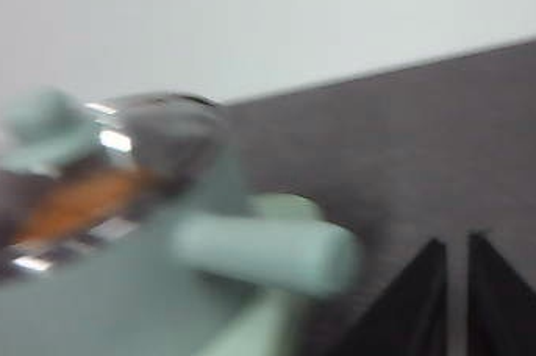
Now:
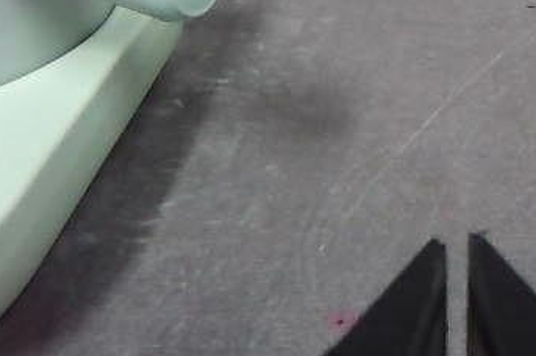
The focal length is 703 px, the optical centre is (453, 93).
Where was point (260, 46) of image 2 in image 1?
[388, 259]
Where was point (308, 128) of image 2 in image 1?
hidden
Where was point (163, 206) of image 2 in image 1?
out of view
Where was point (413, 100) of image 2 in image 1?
hidden
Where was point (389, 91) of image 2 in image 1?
hidden
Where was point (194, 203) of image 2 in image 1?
out of view
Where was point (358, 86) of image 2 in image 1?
hidden
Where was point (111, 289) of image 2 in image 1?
out of view
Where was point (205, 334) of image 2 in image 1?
out of view
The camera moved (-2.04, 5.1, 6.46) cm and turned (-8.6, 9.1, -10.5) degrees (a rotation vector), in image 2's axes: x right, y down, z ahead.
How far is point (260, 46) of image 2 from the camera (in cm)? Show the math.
In image 1: (388, 259)
Lens distortion: small
Without the rotation = (388, 259) rotated by (8.6, -9.1, 10.5) degrees = (256, 129)
Shift in y = 129 - 46 = 83 px
Pixels from centre = 129 - 93 = 36 px
Depth = (focal length * move down - pixels from centre * move ahead) / shift = (703 * 5.1 - 36 * 6.46) / 83 = (3585.3 - 232.56) / 83 = 3352.74 / 83 = 40.4 cm
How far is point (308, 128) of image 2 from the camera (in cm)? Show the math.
In image 1: hidden, so can't triangulate
Depth: about 34.1 cm
